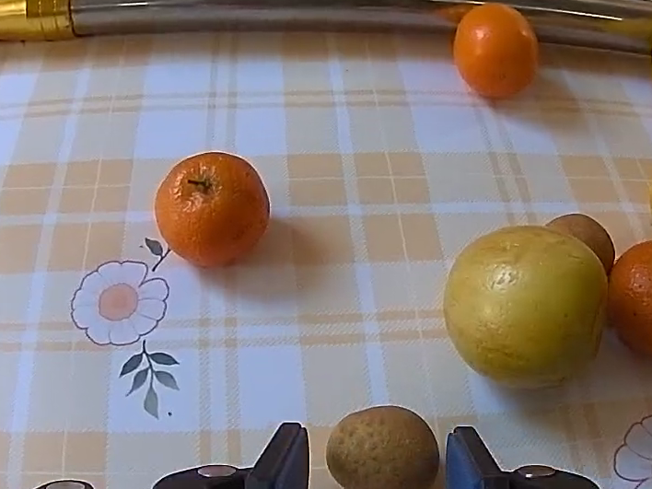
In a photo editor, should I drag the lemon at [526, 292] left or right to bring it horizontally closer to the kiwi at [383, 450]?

left

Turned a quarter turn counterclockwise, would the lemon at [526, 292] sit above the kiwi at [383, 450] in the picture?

yes

